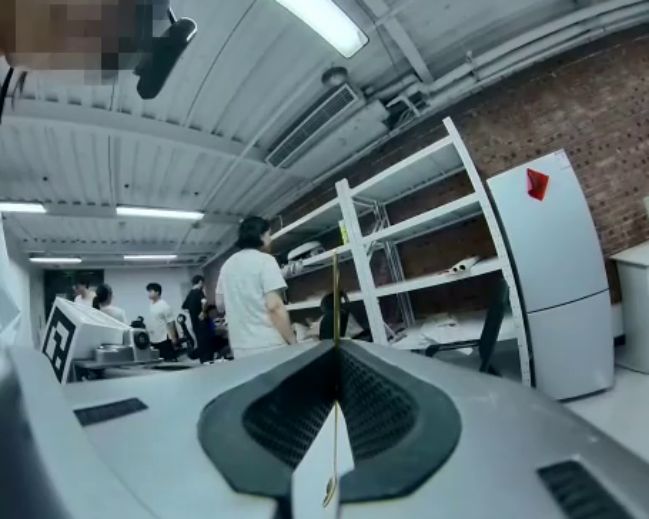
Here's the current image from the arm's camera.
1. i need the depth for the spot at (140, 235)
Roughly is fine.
13 ft.
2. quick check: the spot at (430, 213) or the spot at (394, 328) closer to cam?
The spot at (430, 213).
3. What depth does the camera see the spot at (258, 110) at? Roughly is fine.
6 ft.
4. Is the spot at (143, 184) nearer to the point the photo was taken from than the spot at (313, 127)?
No.
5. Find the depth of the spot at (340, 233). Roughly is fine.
9 ft.
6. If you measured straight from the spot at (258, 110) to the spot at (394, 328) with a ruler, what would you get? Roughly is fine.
9 ft.
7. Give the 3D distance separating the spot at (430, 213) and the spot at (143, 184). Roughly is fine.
11 ft.
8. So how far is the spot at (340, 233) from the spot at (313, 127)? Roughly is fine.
4 ft.
